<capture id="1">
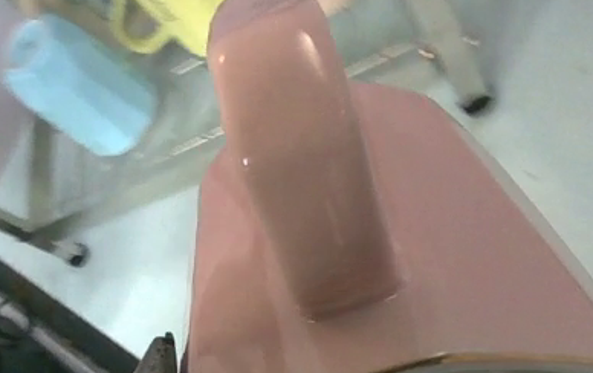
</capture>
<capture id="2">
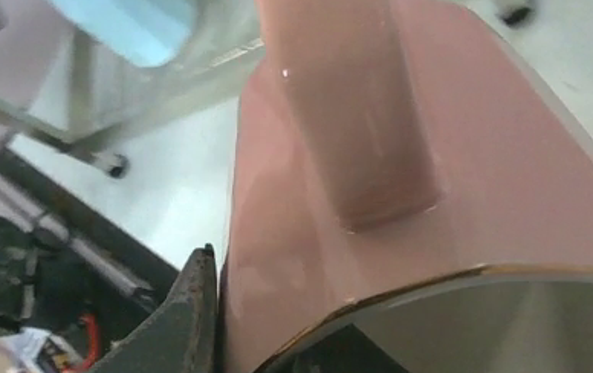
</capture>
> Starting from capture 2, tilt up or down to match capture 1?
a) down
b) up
b
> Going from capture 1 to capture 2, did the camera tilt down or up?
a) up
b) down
b
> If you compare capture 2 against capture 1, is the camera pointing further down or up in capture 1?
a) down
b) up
b
